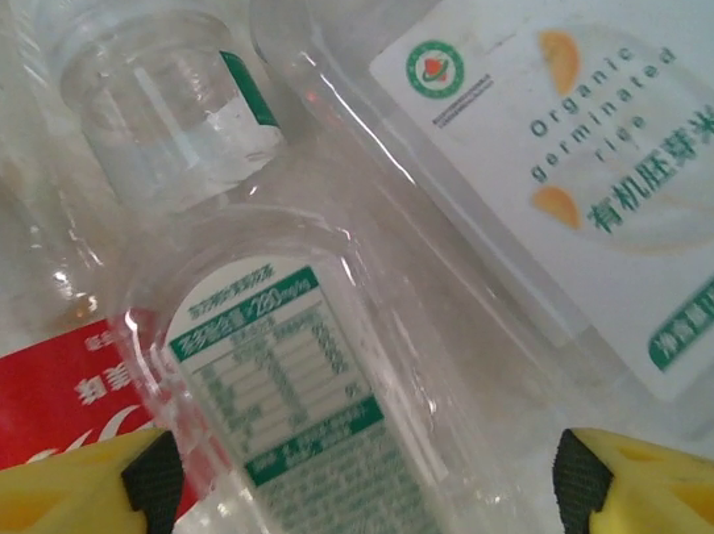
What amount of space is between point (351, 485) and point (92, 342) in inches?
2.35

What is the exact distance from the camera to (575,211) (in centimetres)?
9.8

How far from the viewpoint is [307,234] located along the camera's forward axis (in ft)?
0.49

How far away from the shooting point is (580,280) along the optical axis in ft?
0.32

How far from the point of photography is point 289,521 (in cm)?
9.3

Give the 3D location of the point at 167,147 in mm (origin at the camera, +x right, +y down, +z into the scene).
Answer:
(-55, -34, 150)

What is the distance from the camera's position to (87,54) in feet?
0.49

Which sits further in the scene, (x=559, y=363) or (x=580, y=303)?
(x=559, y=363)

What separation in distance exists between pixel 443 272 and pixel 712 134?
0.07 m

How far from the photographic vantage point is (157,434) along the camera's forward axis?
8.7 centimetres

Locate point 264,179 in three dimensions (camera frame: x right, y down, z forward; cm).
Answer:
(-2.7, -2.5, 15.0)

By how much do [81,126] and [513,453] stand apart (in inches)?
6.24

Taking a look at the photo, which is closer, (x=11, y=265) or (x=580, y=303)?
(x=580, y=303)

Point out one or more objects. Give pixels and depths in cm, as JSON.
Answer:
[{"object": "green-and-white label", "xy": [301, 399], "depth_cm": 9.2}]

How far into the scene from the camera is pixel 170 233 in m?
0.15

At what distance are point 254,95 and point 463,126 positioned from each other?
7.4cm

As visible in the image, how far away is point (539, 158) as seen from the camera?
98mm
